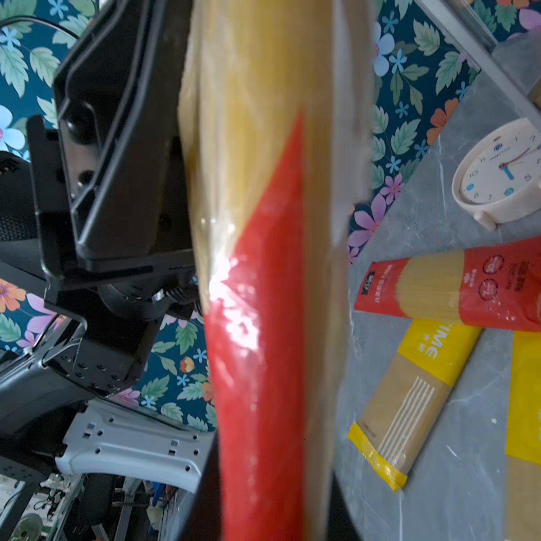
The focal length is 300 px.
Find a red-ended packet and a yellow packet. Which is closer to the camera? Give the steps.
Red-ended packet: pixel (486, 286), depth ≈ 30.1 cm
Yellow packet: pixel (390, 433), depth ≈ 35.6 cm
Comparison: 30.1 < 35.6
Closer to the camera: red-ended packet
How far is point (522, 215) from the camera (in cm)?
36.3
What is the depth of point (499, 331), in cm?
32.7
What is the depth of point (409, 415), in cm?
34.9
